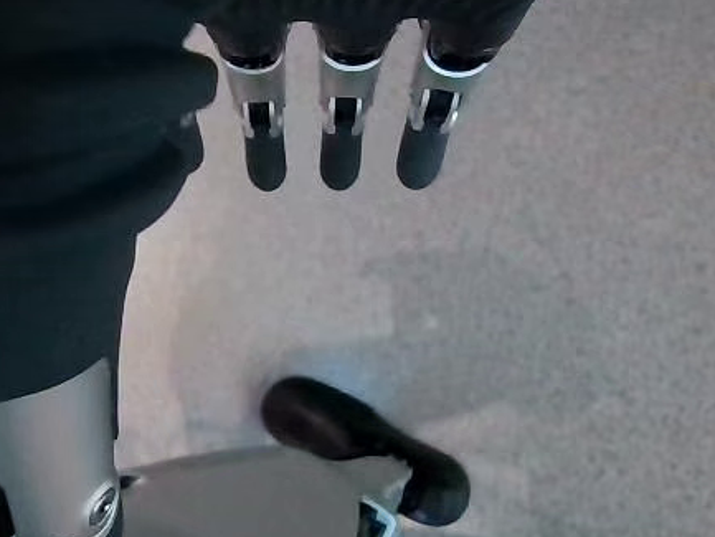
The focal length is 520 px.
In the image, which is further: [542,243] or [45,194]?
[542,243]

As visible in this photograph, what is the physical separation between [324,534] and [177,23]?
234 mm

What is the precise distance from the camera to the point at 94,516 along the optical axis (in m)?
0.104

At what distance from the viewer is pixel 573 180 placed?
0.491m

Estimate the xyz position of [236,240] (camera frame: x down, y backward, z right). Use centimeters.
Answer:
(-2.9, -53.3, -12.6)

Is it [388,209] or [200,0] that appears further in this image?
[388,209]

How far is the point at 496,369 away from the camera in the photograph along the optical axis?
473mm

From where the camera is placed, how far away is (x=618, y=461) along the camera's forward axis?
44.7 centimetres

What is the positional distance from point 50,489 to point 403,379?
0.409 meters

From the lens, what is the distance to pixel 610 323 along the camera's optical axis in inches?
18.35

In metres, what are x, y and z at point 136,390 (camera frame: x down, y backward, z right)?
(0.130, -0.522, -0.234)

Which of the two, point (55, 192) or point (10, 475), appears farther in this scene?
point (10, 475)

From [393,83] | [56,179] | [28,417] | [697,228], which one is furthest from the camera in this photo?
[393,83]

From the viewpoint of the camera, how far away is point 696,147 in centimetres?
48.0

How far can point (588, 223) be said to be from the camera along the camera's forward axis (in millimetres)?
482

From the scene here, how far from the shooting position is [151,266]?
0.544m

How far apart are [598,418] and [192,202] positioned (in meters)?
0.432

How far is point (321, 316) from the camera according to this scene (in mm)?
505

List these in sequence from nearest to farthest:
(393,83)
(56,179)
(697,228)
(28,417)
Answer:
(56,179), (28,417), (697,228), (393,83)

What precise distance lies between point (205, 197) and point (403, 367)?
27.2 cm

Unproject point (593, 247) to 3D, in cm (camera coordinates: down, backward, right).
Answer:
(-1.7, -47.9, 19.9)

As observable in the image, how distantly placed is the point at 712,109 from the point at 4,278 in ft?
1.819

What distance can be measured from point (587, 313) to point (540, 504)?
0.164 m
